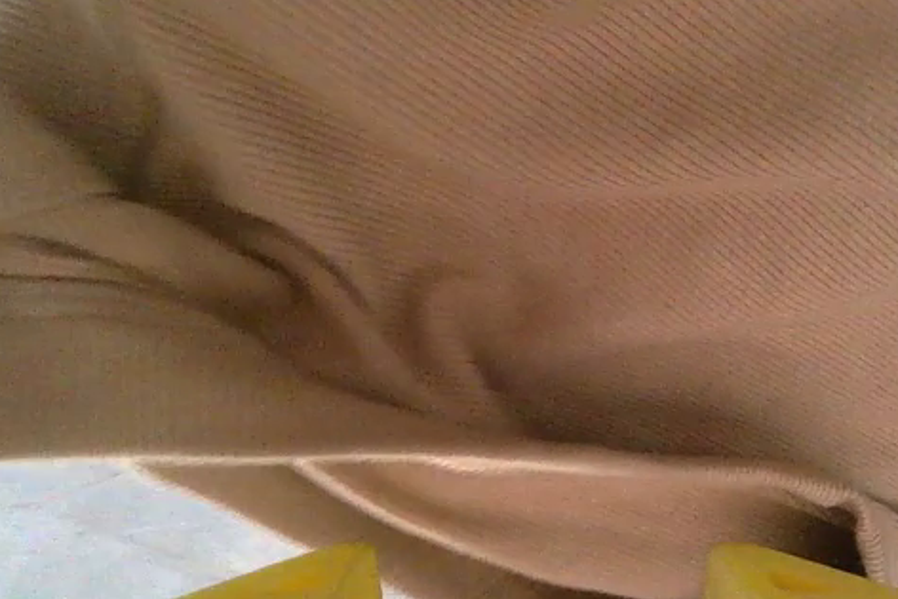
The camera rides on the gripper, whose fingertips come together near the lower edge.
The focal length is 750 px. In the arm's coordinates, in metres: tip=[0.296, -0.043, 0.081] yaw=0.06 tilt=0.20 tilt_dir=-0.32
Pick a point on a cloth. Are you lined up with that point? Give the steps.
Cloth: pixel (543, 221)
Spot straight below the gripper: (480, 330)
Gap right in the picture ≈ 0.012 m
Gap up in the picture ≈ 0.022 m
Picture right, in the arm's axes = (cos(yaw), sin(yaw)) = (cos(0.06), sin(0.06)) = (0.998, 0.060)
Picture up, in the arm's axes = (-sin(yaw), cos(yaw)) = (-0.060, 0.998)
Move = gap right × picture right + gap up × picture up = 0.012 × (0.998, 0.060) + 0.022 × (-0.060, 0.998) = (0.011, 0.023) m
Target = tip + move = (0.296, -0.043) + (0.011, 0.023) = (0.307, -0.020) m
Distance to move = √(0.011² + 0.023²) = 0.025 m
Lined up (within 0.02 m)? 0.025 ≥ 0.02, so no
